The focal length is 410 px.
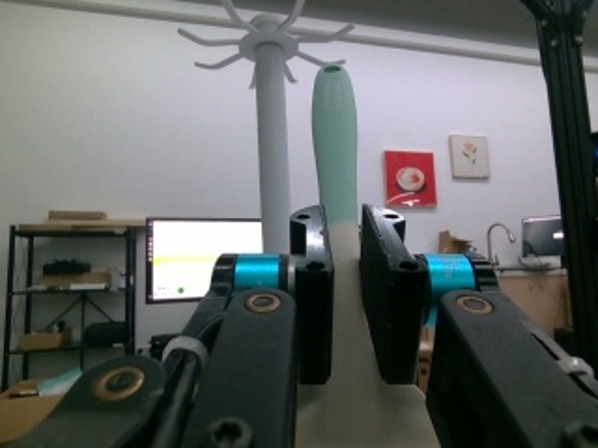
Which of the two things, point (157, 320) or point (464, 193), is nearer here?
point (157, 320)

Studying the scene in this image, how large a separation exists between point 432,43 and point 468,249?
188.8 cm

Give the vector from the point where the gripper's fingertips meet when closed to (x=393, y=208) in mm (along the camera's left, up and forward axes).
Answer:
(-791, 142, 3327)

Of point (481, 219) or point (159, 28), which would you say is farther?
point (481, 219)

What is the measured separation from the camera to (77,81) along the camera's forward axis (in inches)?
117.61

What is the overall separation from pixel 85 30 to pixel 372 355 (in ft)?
12.081

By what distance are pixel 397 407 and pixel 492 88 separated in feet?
14.021

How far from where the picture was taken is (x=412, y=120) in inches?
139.75

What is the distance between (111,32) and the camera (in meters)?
3.079

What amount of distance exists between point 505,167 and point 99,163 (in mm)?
3402

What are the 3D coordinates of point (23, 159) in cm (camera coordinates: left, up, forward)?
(194.7, 45.6, 287.2)

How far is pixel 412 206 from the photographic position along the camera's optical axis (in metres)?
3.461

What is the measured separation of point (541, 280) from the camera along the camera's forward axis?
9.926ft

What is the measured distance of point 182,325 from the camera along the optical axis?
9.730ft

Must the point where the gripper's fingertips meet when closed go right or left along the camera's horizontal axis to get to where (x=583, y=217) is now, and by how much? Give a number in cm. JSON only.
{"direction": "right", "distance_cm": 85.4}

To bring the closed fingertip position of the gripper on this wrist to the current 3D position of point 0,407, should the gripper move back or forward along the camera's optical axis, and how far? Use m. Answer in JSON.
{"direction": "forward", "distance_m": 1.870}

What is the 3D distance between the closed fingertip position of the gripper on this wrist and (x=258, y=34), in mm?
200

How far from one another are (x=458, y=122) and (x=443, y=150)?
12.40 inches

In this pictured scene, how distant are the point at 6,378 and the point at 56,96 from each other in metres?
1.936

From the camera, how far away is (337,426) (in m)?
0.078

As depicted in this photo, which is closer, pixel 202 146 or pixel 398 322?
pixel 398 322

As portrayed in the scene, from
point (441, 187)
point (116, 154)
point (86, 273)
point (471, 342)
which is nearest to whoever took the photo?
point (471, 342)

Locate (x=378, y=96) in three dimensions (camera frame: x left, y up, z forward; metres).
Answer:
(-0.691, 1.114, 3.517)

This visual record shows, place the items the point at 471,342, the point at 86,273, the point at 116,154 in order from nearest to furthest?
the point at 471,342
the point at 86,273
the point at 116,154

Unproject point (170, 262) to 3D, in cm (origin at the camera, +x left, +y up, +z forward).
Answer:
(53.4, -16.0, 170.3)

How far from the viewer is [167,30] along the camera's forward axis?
3.172m

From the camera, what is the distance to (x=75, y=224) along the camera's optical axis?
2.777m
